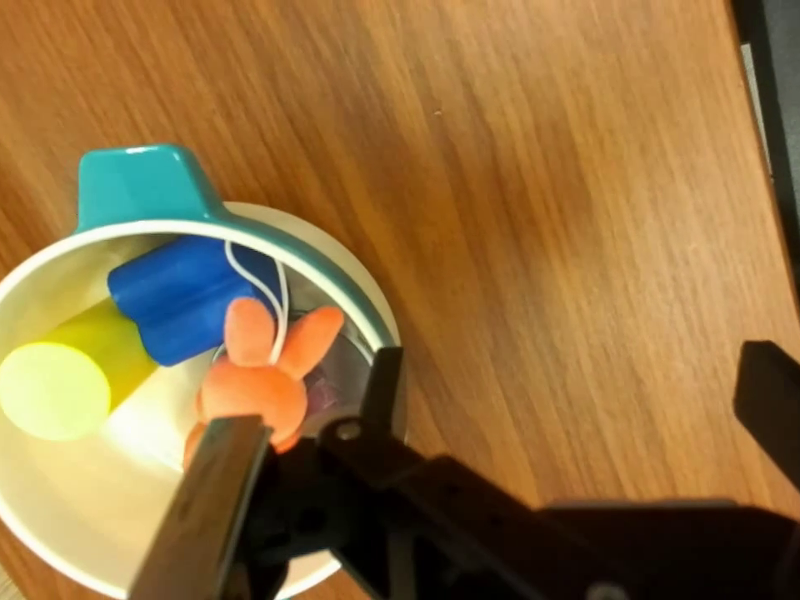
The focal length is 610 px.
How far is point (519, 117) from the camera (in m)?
0.217
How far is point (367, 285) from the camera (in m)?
0.225
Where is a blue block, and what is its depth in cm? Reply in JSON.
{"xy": [189, 300], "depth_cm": 18.5}
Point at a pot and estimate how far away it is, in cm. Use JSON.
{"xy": [81, 508], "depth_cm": 20.2}
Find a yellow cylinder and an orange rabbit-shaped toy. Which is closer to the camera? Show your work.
Yellow cylinder: pixel (55, 392), depth ≈ 16.8 cm
Orange rabbit-shaped toy: pixel (256, 396), depth ≈ 19.2 cm
Compare the depths: 16.8 < 19.2
Answer: yellow cylinder
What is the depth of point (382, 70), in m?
0.210
